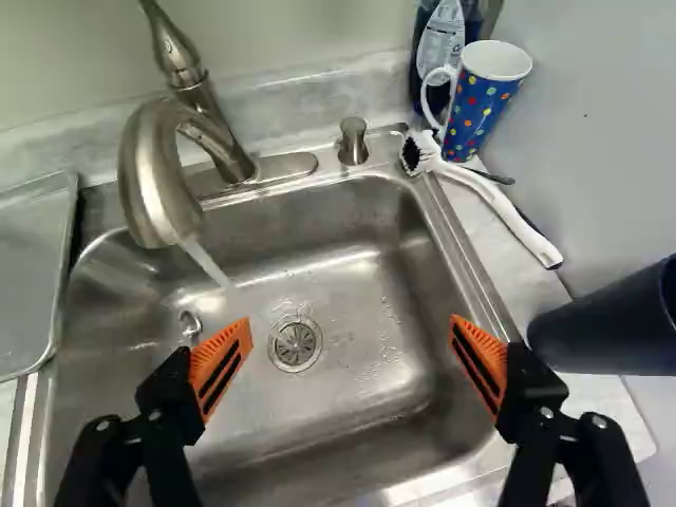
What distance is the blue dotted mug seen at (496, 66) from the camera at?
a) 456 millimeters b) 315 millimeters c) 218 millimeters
b)
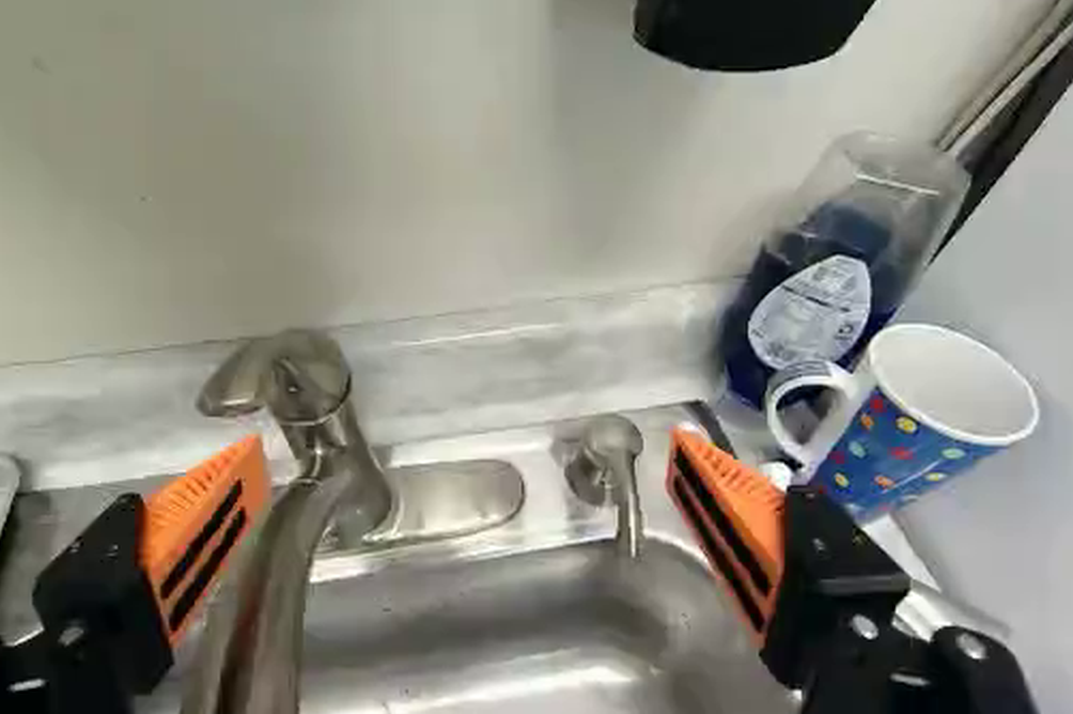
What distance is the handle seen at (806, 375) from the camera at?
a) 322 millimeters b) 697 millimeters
a)
